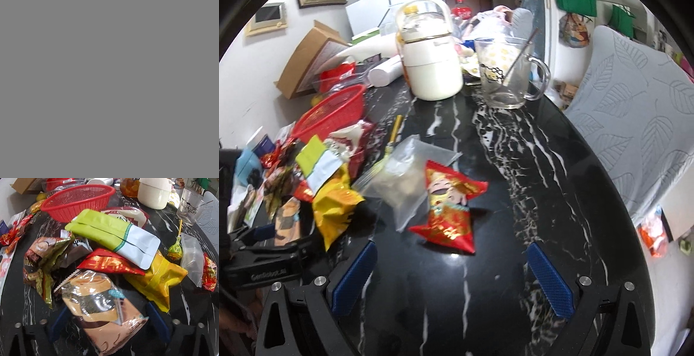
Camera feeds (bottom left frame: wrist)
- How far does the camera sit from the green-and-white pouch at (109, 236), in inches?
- 4.6 in
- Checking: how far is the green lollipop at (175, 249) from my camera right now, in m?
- 0.134 m
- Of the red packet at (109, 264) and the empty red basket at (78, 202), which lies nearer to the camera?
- the red packet
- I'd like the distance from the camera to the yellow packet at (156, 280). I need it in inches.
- 3.9 in
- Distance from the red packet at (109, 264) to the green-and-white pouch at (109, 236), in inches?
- 1.4 in
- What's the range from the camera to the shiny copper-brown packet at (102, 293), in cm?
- 9.9 cm
